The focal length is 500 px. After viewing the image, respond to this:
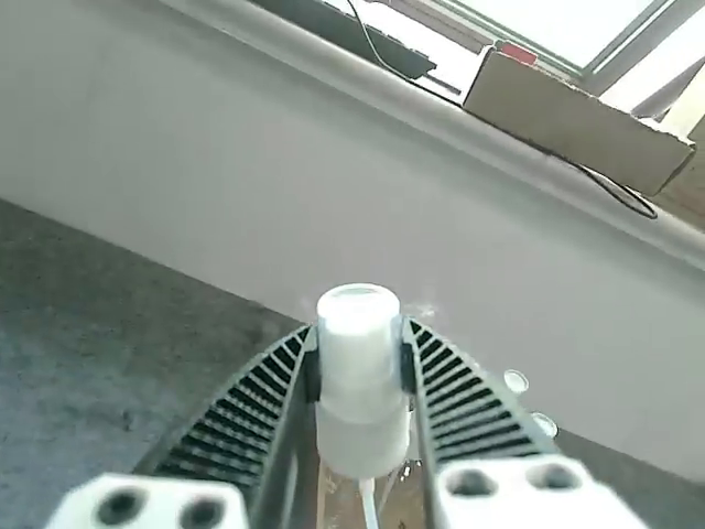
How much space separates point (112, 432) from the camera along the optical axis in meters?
0.334

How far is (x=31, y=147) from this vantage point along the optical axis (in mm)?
468

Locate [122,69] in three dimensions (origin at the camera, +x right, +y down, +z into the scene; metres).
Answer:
(-0.198, -0.169, 0.430)

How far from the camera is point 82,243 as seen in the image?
0.491 metres

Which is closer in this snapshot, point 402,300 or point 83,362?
point 83,362

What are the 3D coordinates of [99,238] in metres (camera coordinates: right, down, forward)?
(-0.258, -0.028, 0.508)

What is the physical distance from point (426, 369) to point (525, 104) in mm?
330

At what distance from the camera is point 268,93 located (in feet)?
1.404

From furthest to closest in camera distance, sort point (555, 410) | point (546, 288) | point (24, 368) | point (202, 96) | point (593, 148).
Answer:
1. point (555, 410)
2. point (546, 288)
3. point (202, 96)
4. point (593, 148)
5. point (24, 368)

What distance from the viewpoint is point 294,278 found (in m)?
0.518

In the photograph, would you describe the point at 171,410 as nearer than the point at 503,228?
Yes

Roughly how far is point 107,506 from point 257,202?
426mm

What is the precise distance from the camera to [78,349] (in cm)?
38.0

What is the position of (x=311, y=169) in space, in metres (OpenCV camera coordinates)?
(-0.039, -0.090, 0.461)

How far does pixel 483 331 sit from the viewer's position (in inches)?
20.87

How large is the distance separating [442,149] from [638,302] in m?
0.257

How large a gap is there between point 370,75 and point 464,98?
0.077m

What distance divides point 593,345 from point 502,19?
491mm

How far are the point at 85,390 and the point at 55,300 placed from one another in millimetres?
102

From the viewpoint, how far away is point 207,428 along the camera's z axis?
0.094 meters

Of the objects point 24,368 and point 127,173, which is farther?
point 127,173

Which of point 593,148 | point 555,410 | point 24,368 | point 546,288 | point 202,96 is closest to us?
point 24,368

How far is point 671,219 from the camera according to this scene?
0.438 meters
